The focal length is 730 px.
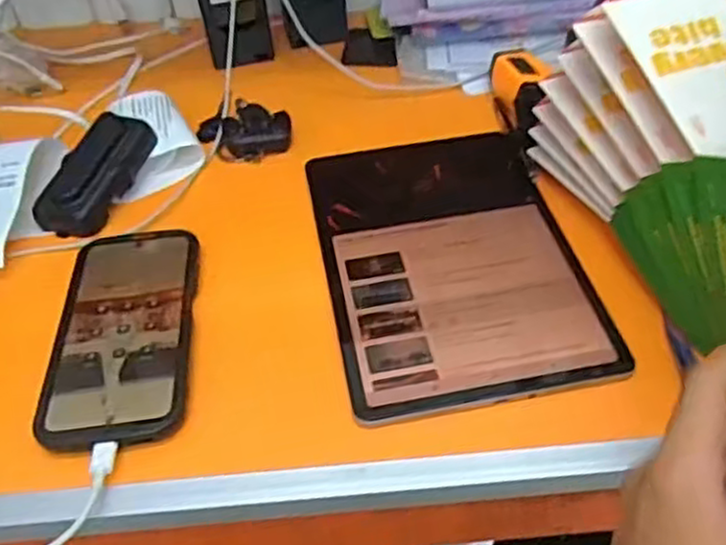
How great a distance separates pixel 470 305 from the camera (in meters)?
0.452

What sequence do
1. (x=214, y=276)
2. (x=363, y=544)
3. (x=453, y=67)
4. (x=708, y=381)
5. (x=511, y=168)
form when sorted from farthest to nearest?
(x=453, y=67) → (x=511, y=168) → (x=214, y=276) → (x=363, y=544) → (x=708, y=381)

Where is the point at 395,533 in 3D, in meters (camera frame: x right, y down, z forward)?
(0.018, 0.141, 0.396)

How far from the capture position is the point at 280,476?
396mm

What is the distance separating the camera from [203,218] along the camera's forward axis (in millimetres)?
522

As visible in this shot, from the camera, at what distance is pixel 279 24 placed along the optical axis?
693 millimetres

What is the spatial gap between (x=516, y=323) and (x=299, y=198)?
7.61 inches

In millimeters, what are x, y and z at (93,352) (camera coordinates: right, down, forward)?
(-160, 48, 440)

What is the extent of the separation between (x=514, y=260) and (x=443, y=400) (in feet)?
0.386

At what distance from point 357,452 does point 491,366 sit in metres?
0.091

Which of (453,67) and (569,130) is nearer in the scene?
(569,130)

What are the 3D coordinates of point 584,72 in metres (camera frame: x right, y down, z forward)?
(0.142, -0.128, 0.461)

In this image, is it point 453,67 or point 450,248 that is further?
point 453,67

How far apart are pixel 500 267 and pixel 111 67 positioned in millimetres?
463

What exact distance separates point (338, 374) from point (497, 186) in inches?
7.92

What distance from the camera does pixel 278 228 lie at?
0.511 meters

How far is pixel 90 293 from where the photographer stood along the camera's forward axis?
472mm

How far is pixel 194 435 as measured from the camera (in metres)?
0.405

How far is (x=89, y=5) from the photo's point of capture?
0.797 metres

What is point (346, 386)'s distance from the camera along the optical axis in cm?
41.8

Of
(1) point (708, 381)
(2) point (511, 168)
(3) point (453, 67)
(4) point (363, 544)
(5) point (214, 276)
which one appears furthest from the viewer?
(3) point (453, 67)

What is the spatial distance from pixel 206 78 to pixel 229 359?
0.339 meters

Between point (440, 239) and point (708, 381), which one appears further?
point (440, 239)
